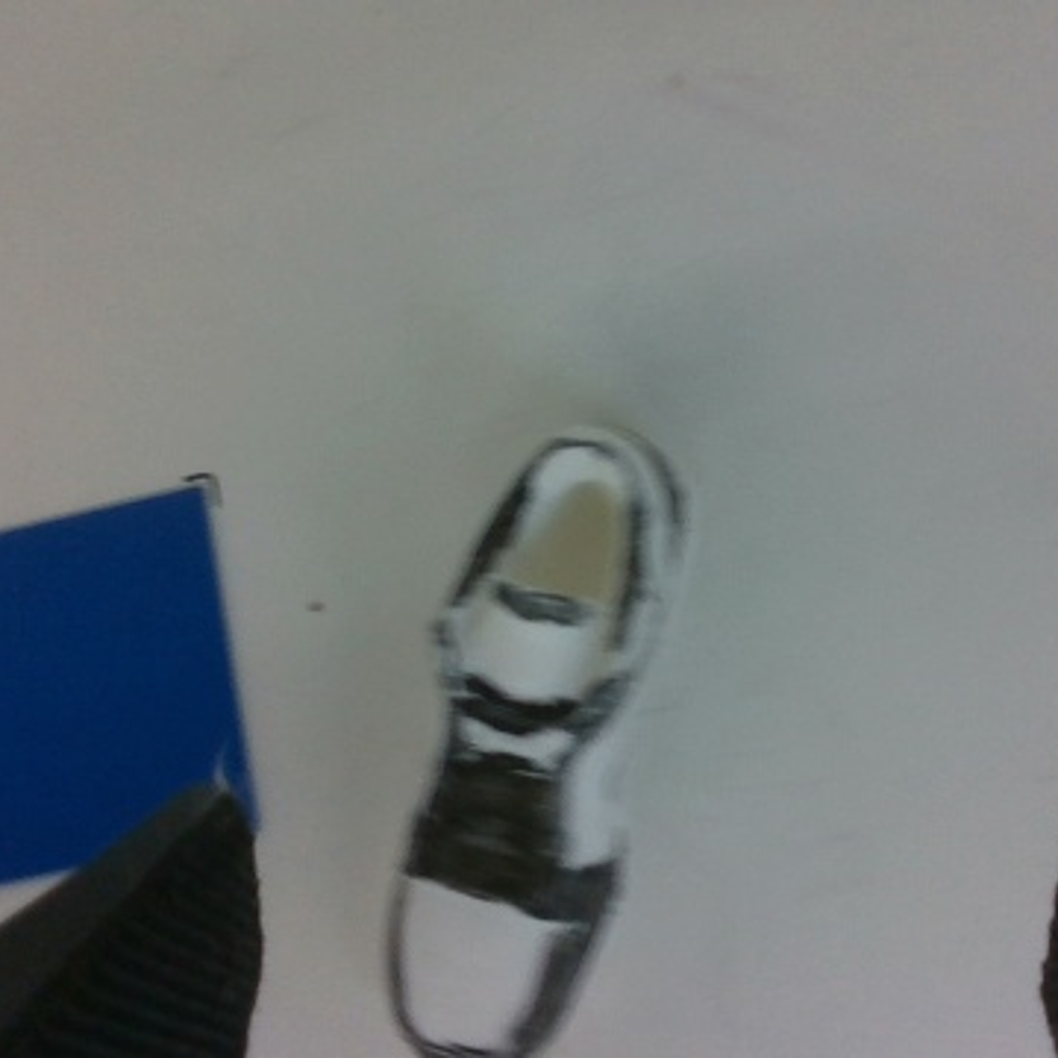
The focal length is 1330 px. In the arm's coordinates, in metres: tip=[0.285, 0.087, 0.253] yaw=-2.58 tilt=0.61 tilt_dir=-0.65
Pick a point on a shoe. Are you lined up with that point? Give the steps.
Shoe: pixel (536, 721)
Where the gripper would land, going straight down: (822, 835)
Offset right in the image ≈ -0.060 m
Offset up in the image ≈ 0.026 m
Image right, in the arm's axes = (cos(yaw), sin(yaw)) = (cos(-2.58), sin(-2.58)) = (-0.846, -0.533)
Image up, in the arm's axes = (-sin(yaw), cos(yaw)) = (0.533, -0.846)
Move = offset right * image right + offset up * image up = -0.060 * (-0.846, -0.533) + 0.026 * (0.533, -0.846) = (0.065, 0.010) m
New position = tip + move = (0.285, 0.087) + (0.065, 0.010) = (0.350, 0.097) m
Distance to move = sqrt(0.065^2 + 0.010^2) = 0.066 m
Lined up (within 0.02 m)? 0.066 >= 0.02, so no
